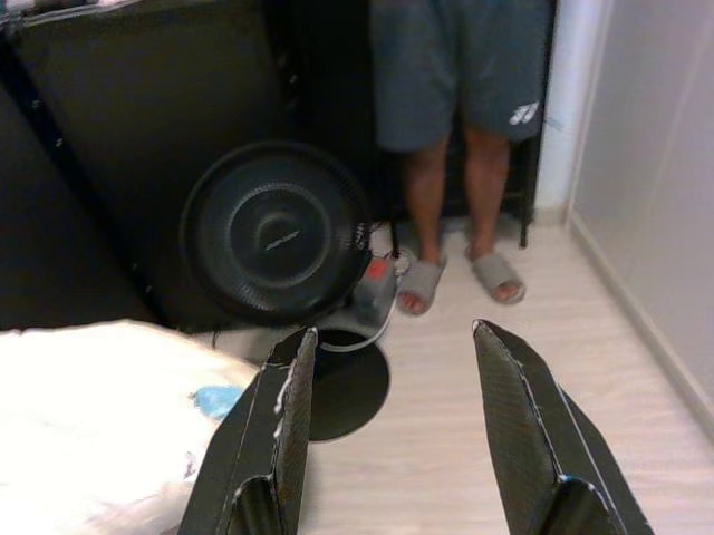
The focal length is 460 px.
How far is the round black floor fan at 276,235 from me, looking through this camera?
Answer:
82.7 cm.
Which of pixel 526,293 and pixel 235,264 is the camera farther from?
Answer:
Pixel 526,293.
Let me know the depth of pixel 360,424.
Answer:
102.9 cm.
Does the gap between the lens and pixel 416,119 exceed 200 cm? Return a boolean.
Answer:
False
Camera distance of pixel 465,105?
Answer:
102.3 cm.
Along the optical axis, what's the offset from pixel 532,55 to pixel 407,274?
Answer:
39.1 cm.
